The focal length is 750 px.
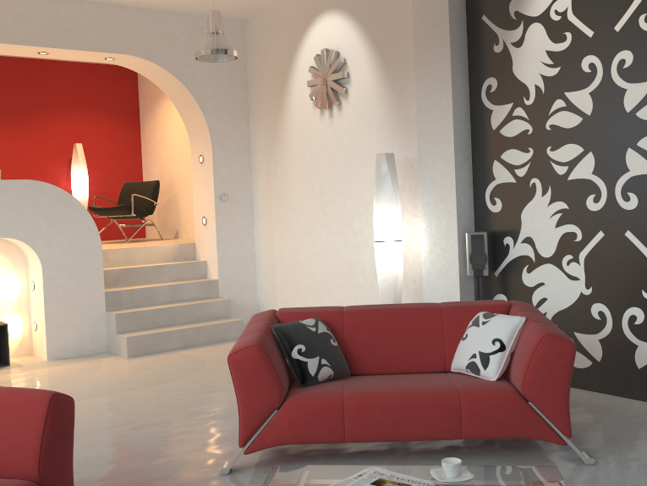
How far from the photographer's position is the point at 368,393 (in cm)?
390

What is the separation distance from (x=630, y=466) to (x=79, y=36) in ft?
20.3

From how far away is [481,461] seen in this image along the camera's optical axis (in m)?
3.95

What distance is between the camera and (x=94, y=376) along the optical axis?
6437 millimetres

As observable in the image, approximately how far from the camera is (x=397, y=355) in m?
4.45

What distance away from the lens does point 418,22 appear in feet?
19.8

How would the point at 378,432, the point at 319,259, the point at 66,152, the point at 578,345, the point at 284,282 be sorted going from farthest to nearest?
the point at 66,152 → the point at 284,282 → the point at 319,259 → the point at 578,345 → the point at 378,432

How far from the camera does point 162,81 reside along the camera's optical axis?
8.22 m

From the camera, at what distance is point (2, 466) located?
2925 mm

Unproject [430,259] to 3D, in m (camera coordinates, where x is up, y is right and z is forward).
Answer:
(-0.13, 0.87, 6.12)

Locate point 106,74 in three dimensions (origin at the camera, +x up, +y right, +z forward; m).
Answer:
(2.40, -3.08, 10.60)

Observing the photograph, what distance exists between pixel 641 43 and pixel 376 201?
91.5 inches

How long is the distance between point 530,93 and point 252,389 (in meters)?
3.08

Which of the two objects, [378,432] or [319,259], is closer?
[378,432]

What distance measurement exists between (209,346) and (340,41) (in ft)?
10.8

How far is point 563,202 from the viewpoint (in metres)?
5.31

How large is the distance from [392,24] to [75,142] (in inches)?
219

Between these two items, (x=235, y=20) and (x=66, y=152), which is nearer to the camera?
(x=235, y=20)

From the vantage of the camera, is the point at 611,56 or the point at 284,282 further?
the point at 284,282

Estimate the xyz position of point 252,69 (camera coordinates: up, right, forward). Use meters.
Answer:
(1.96, -0.80, 8.42)

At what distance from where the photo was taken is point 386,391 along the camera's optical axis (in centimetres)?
392

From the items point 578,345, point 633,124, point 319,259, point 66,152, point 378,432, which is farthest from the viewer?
point 66,152

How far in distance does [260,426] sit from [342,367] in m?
0.64
